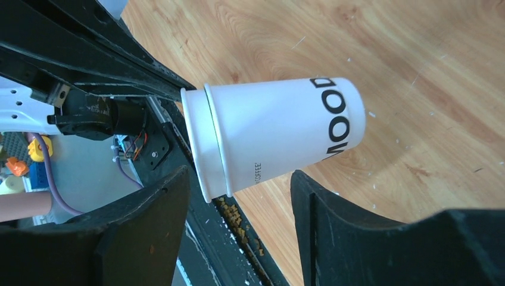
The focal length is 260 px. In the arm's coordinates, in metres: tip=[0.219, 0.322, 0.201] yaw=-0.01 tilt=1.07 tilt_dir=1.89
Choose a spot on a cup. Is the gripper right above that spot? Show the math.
Cup: pixel (280, 134)
Going straight down, the gripper lands at: (262, 171)
Offset right in the image ≈ 0.015 m
Offset up in the image ≈ 0.024 m
Image right, in the arm's axes = (cos(yaw), sin(yaw)) = (cos(-0.01), sin(-0.01)) = (1.000, -0.010)
Image up, in the arm's axes = (-sin(yaw), cos(yaw)) = (0.010, 1.000)
Move = offset right × image right + offset up × image up = 0.015 × (1.000, -0.010) + 0.024 × (0.010, 1.000) = (0.015, 0.024) m
Goal = tip + move = (0.219, 0.322) + (0.015, 0.024) = (0.234, 0.346) m
Length of the move = √(0.015² + 0.024²) = 0.028 m
Lined up (within 0.02 m)? 0.028 ≥ 0.02, so no
